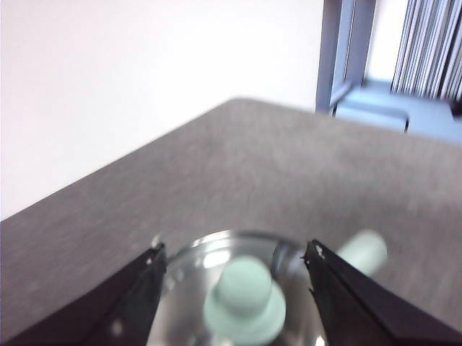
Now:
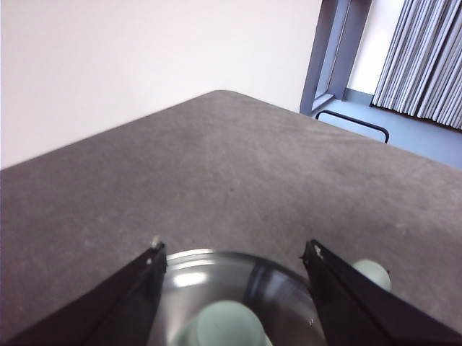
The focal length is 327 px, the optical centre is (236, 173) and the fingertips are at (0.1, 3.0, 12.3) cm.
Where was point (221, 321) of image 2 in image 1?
[242, 273]
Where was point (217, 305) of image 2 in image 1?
[238, 264]
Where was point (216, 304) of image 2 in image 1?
[237, 263]
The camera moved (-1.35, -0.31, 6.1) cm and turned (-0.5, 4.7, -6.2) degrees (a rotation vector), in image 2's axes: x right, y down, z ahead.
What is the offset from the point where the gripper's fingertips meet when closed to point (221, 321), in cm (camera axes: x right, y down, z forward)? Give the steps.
Match in image 1: (242, 273)
Lens distortion: small
Corrected for the turn = (242, 273) rotated by (0.5, -4.7, 6.2) degrees = (205, 269)
Shift in y = 269 - 321 = -52 px
Pixels from centre = 269 - 173 = 96 px
Depth = (focal length * move down - pixels from centre * move ahead) / shift = (327 * (-0.31) - 96 * 6.1) / (-52) = (-101.37 - 585.6) / (-52) = -686.97 / (-52) = 13.2 cm
Right of the camera = (x - centre x) * depth / focal length = (221 - 236) * 13.2 / 327 = -0.6 cm
Down from the camera = (y - centre y) * depth / focal length = (321 - 173) * 13.2 / 327 = 6.0 cm
Offset = (right, down, depth) - fingertips = (-0.6, 6.0, 13.2) - (0.1, 3.0, 12.3) = (-0.7, 3.0, 0.9) cm
Is that point where the fingertips would close? no
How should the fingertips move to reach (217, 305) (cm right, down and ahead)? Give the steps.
Match in image 1: (238, 264)
Lens distortion: small
Corrected for the turn = (238, 264) rotated by (0.5, -4.7, 6.2) degrees = (201, 260)
Shift in y = 260 - 305 = -45 px
Pixels from centre = 260 - 173 = 87 px
Depth = (focal length * move down - pixels from centre * move ahead) / shift = (327 * (-0.31) - 87 * 6.1) / (-45) = (-101.37 - 530.7) / (-45) = -632.07 / (-45) = 14.0 cm
Right of the camera = (x - centre x) * depth / focal length = (217 - 236) * 14.0 / 327 = -0.8 cm
Down from the camera = (y - centre y) * depth / focal length = (305 - 173) * 14.0 / 327 = 5.7 cm
Offset = (right, down, depth) - fingertips = (-0.8, 5.7, 14.0) - (0.1, 3.0, 12.3) = (-0.9, 2.7, 1.7) cm
Is that point where the fingertips would close? no
